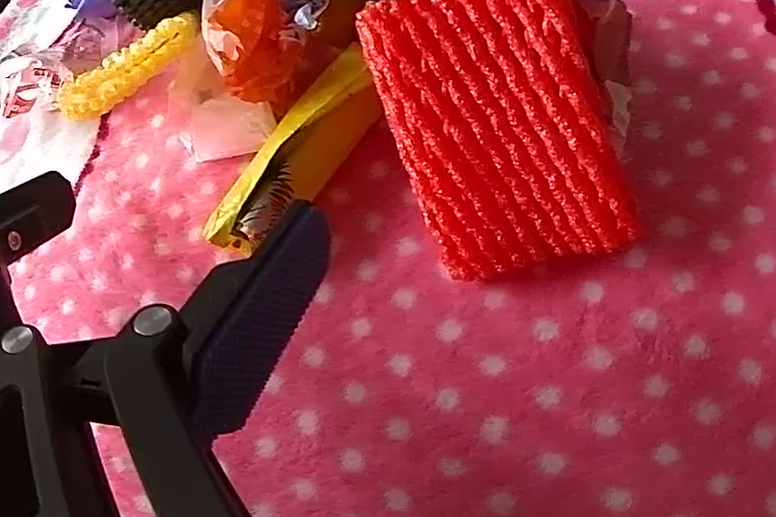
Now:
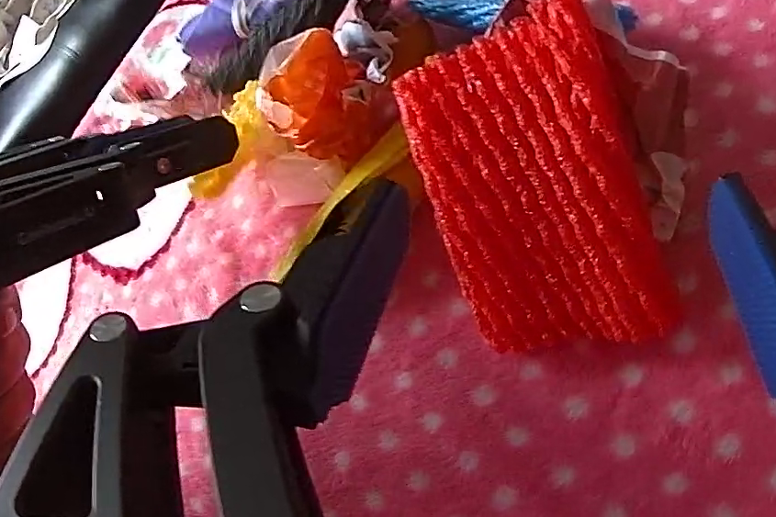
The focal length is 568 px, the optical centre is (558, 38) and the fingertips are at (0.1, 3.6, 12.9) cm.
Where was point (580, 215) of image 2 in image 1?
[552, 132]
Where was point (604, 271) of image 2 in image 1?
[576, 183]
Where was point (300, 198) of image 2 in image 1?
[225, 150]
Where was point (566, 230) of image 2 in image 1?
[536, 149]
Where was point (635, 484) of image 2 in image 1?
[619, 394]
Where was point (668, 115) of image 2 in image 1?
[620, 48]
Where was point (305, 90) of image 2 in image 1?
[242, 29]
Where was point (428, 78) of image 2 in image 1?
[398, 8]
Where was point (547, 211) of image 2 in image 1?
[517, 132]
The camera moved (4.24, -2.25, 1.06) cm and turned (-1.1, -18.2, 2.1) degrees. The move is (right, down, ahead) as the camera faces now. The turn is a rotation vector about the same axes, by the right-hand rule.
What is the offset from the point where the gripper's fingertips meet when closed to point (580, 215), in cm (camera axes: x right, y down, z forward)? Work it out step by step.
Match in image 1: (552, 132)
Lens distortion: small
Corrected for the turn = (552, 132) rotated by (1.1, 18.2, -2.1) degrees = (741, 122)
Parallax in x = 741 - 580 = 161 px
Pixels from centre = 741 - 558 = 183 px
Depth = (focal length × move right - pixels from centre × move ahead) / parallax = (568 × 4.24 - 183 × 1.06) / 161 = (2408.32 - 193.98) / 161 = 2214.34 / 161 = 13.8 cm
Right of the camera ≈ 0.5 cm
Down from the camera ≈ 4.5 cm
Offset = (right, down, depth) - fingertips = (0.5, 4.5, 13.8) - (0.1, 3.6, 12.9) = (0.4, 0.9, 0.9) cm
Would closing now pinch that exact spot? maybe
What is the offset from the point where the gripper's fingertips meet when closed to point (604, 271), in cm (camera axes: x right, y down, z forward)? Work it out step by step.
Match in image 1: (576, 183)
Lens distortion: small
Corrected for the turn = (576, 183) rotated by (1.1, 18.2, -2.1) degrees = (770, 176)
Parallax in x = 770 - 604 = 166 px
Pixels from centre = 770 - 558 = 212 px
Depth = (focal length × move right - pixels from centre × move ahead) / parallax = (568 × 4.24 - 212 × 1.06) / 166 = (2408.32 - 224.72) / 166 = 2183.6 / 166 = 13.2 cm
Right of the camera ≈ 1.1 cm
Down from the camera ≈ 5.7 cm
Offset = (right, down, depth) - fingertips = (1.1, 5.7, 13.2) - (0.1, 3.6, 12.9) = (1.0, 2.1, 0.3) cm
Would closing now pinch that exact spot? no
